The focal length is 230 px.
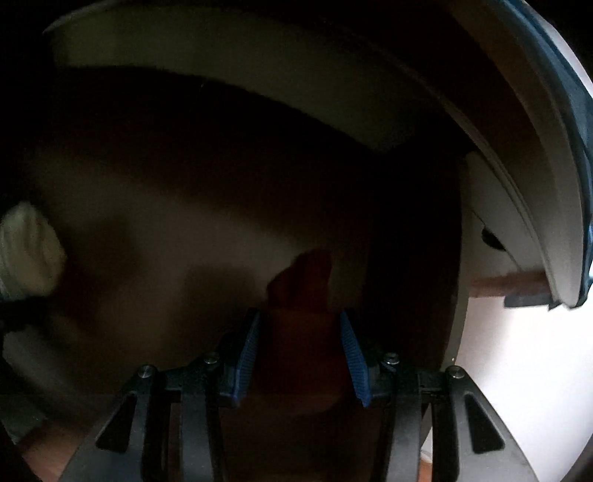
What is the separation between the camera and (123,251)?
104 millimetres

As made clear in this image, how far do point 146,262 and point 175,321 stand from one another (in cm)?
3.7

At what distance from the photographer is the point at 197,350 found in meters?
0.11

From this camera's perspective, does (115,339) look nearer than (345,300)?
Yes

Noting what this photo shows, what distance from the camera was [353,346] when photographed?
3.88 inches

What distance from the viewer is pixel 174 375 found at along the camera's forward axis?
6.9cm

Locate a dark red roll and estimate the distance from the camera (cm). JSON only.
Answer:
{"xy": [304, 296], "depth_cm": 13.2}

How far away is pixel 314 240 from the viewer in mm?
146

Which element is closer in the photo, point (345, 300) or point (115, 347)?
point (115, 347)

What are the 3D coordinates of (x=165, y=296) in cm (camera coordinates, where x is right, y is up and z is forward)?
(-7.5, -2.3, 11.1)

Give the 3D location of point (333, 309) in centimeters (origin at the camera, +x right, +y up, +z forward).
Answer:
(2.3, -3.5, 14.7)

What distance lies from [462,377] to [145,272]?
0.531 feet

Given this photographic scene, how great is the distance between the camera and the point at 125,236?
0.344ft

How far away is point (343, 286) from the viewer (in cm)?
15.1

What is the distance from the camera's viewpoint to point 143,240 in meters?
0.11

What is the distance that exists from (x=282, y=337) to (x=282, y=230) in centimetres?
6.4

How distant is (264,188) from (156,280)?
8.6 centimetres

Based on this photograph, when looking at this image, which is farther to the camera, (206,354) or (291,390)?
(291,390)
